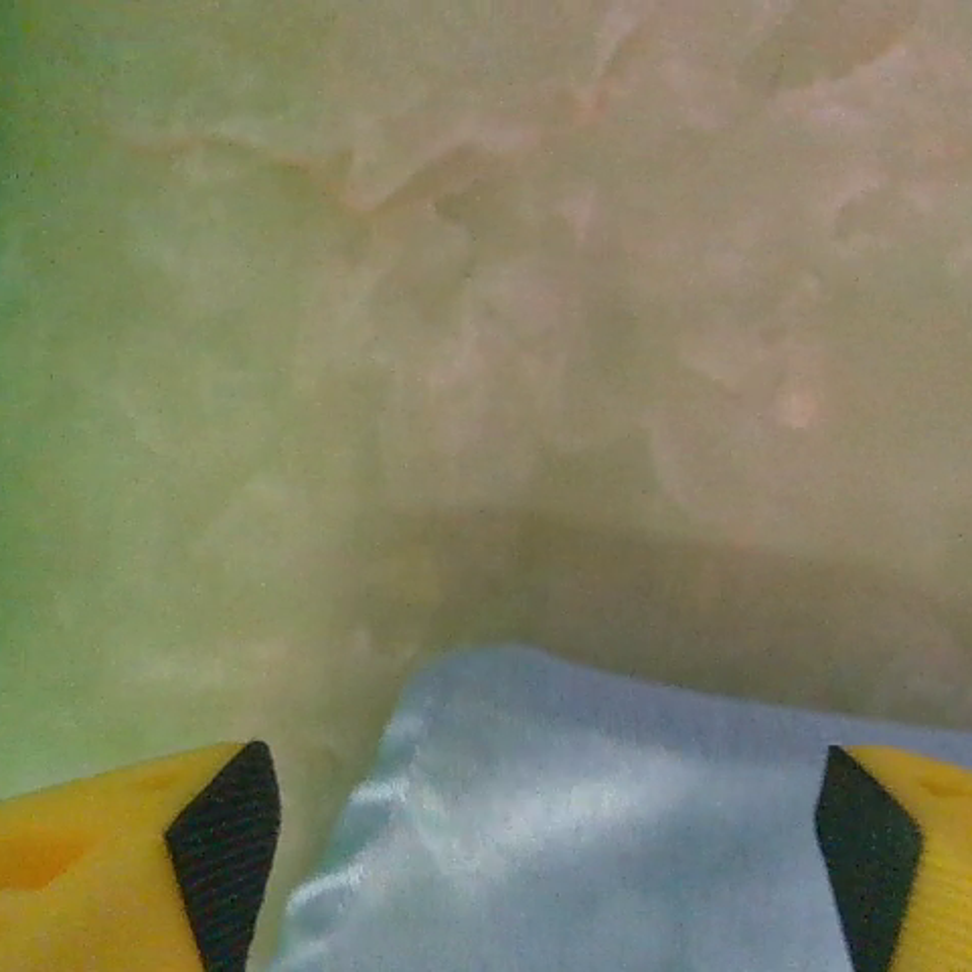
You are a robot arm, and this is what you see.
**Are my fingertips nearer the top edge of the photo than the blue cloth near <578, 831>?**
Yes.

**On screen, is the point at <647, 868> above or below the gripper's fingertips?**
The point at <647, 868> appears below the gripper's fingertips in the image.

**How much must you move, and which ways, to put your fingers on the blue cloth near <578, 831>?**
The move that takes the tool tip to the blue cloth near <578, 831>, in its own frame, is 0.2 inches to the right, 1.9 inches down and 0.9 inches forward.

